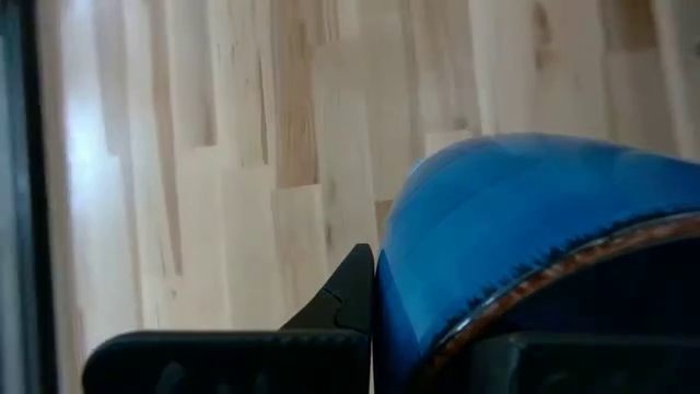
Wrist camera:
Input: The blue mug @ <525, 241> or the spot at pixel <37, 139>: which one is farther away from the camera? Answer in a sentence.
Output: I'd go with the spot at pixel <37, 139>.
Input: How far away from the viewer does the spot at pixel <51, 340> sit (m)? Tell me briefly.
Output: 0.336 m.
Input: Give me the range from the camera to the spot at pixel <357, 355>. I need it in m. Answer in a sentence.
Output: The spot at pixel <357, 355> sits about 0.035 m away.
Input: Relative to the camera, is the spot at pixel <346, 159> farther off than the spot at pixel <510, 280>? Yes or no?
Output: yes
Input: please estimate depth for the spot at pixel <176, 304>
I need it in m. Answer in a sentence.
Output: I'd estimate 0.317 m.
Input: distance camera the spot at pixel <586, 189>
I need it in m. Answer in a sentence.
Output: It's about 0.067 m away.
